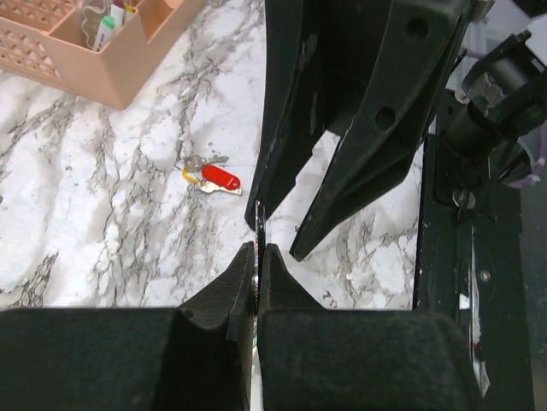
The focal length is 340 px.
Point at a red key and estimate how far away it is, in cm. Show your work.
Position in the image: (211, 173)
Edge pixels: (202, 168), (239, 187)
Apparent size = √((239 - 202)² + (187 - 168)²) = 42 px
Actual size ≈ 5.1 cm
Depth = focal length · actual size / apparent size = 340 · 5.1 / 42 = 41.3 cm
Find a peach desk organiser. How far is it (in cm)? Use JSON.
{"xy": [43, 49], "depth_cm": 38.0}
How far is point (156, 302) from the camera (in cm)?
33.3
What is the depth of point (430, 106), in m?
0.142
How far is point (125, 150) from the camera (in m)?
0.405
